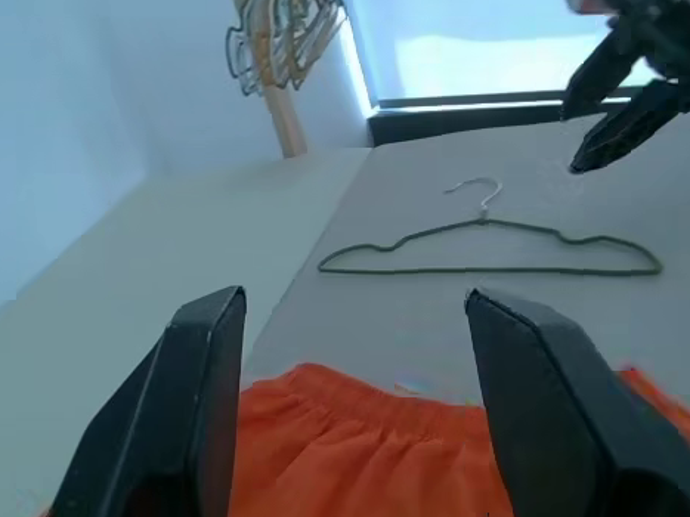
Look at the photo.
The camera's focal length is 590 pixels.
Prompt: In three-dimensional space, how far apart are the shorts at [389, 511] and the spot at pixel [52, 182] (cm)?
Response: 62.8

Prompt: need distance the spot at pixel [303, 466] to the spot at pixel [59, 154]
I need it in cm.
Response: 60.0

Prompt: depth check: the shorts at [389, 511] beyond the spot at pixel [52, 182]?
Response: no

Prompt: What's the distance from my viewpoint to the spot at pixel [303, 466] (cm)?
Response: 32.8

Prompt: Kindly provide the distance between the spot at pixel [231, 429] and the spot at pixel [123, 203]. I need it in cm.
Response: 83.5

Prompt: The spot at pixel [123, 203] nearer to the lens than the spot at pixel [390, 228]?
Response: no

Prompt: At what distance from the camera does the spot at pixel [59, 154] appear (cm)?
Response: 73.9

